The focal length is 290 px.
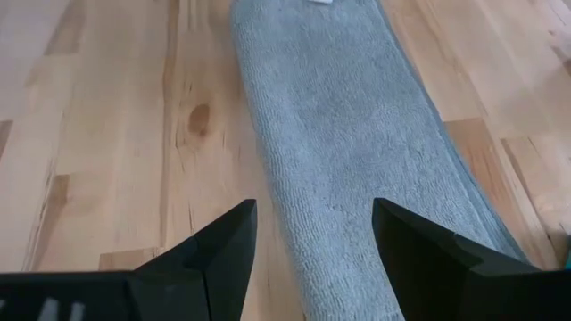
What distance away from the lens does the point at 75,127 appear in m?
0.239

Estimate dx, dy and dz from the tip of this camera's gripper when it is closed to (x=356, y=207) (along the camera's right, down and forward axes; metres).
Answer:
(0.038, 0.015, 0.102)

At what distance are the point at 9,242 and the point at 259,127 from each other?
0.194m

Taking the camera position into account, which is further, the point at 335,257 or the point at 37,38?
the point at 37,38

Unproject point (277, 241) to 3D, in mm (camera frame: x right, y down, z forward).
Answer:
(-8, 55, 201)

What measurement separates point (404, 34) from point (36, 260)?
356mm

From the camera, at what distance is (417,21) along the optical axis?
29.2cm

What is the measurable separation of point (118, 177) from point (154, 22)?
169 millimetres

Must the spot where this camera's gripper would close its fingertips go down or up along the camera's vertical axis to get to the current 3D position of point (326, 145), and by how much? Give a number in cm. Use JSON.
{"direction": "up", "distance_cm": 3.1}

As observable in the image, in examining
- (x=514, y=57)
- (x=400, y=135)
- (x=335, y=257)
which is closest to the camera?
(x=335, y=257)

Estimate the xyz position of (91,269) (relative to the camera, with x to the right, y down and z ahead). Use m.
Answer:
(-0.137, 0.075, 0.199)

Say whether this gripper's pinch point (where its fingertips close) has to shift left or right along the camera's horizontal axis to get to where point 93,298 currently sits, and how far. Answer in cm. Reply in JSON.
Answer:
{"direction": "left", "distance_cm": 3.5}

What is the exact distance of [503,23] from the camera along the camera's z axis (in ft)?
0.954

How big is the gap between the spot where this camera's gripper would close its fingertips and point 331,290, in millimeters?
104

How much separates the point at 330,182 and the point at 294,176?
27 mm

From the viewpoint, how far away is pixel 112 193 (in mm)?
215

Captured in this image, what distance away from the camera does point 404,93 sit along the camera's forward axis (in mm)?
254

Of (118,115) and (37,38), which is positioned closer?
(118,115)

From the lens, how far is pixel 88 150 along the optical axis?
23.0 cm

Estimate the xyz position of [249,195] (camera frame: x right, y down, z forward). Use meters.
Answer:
(-0.029, 0.026, 0.214)

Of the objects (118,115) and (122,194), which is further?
(118,115)

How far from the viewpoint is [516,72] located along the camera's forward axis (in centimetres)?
26.4

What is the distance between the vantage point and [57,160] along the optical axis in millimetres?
227

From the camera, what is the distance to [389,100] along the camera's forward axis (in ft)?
0.824

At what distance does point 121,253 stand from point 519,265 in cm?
21.6

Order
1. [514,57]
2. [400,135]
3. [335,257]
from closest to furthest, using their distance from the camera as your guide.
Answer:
[335,257] → [400,135] → [514,57]

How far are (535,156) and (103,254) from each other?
33.2cm
